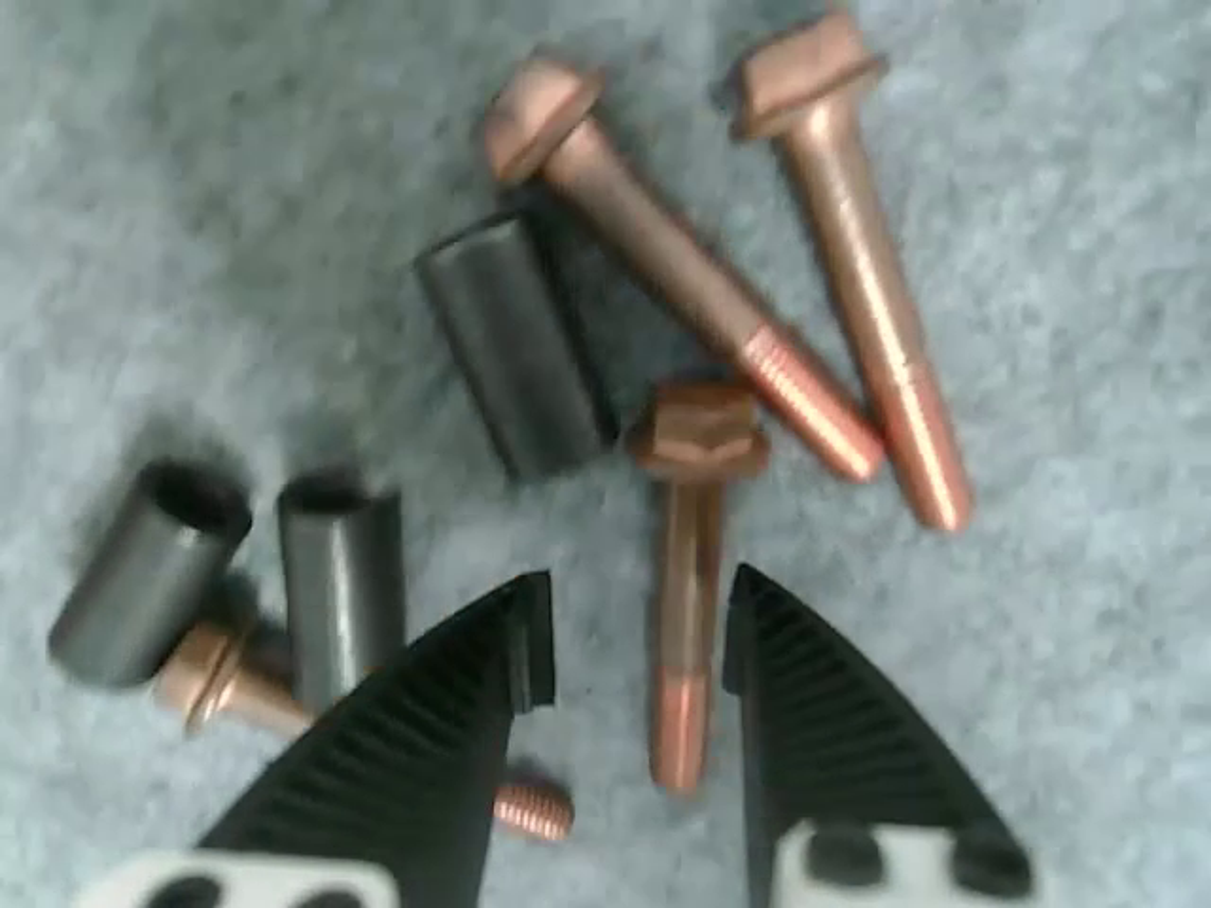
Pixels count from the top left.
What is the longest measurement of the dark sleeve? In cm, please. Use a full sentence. In real life, the dark sleeve is about 3.5 centimeters long.
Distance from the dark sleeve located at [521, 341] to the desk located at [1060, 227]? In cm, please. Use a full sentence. The estimated distance from the dark sleeve to the desk is 7.9 centimeters.
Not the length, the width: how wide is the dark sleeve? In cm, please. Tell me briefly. For the dark sleeve, the width is 1.7 centimeters.
